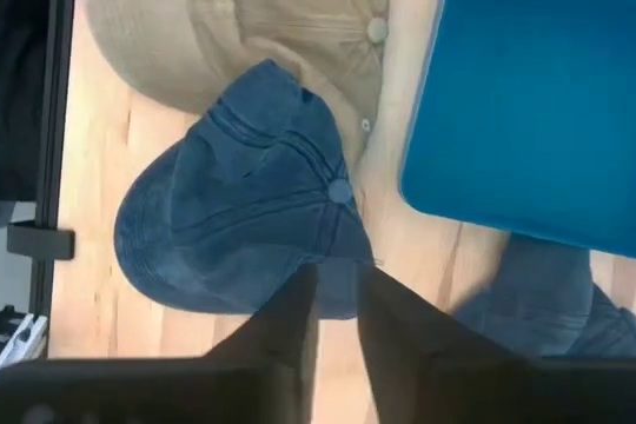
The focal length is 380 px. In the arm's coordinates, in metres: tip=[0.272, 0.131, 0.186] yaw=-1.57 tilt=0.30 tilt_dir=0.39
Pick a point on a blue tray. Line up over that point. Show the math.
Blue tray: pixel (545, 148)
Where the gripper would land: (347, 223)
Offset right in the picture ≈ 0.129 m
Offset up in the picture ≈ 0.050 m
Picture right, in the arm's axes = (cos(yaw), sin(yaw)) = (cos(-1.57), sin(-1.57)) = (0.001, -1.000)
Picture up, in the arm's axes = (-sin(yaw), cos(yaw)) = (1.000, 0.001)
Move = offset right * picture right + offset up * picture up = 0.129 * (0.001, -1.000) + 0.050 * (1.000, 0.001) = (0.050, -0.129) m
Goal = tip + move = (0.272, 0.131) + (0.050, -0.129) = (0.322, 0.002) m
Length of the move = sqrt(0.050^2 + (-0.129)^2) = 0.138 m
Lined up to begin with (within 0.02 m)? 0.138 >= 0.02, so no
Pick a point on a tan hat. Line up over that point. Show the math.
Tan hat: pixel (179, 45)
Where the gripper would land: (347, 223)
Offset right in the picture ≈ -0.111 m
Offset up in the picture ≈ 0.118 m
Picture right, in the arm's axes = (cos(yaw), sin(yaw)) = (cos(-1.57), sin(-1.57)) = (0.001, -1.000)
Picture up, in the arm's axes = (-sin(yaw), cos(yaw)) = (1.000, 0.001)
Move = offset right * picture right + offset up * picture up = -0.111 * (0.001, -1.000) + 0.118 * (1.000, 0.001) = (0.118, 0.111) m
Goal = tip + move = (0.272, 0.131) + (0.118, 0.111) = (0.390, 0.242) m
Length of the move = sqrt(0.118^2 + 0.111^2) = 0.162 m
Lined up to begin with (within 0.02 m)? 0.162 >= 0.02, so no
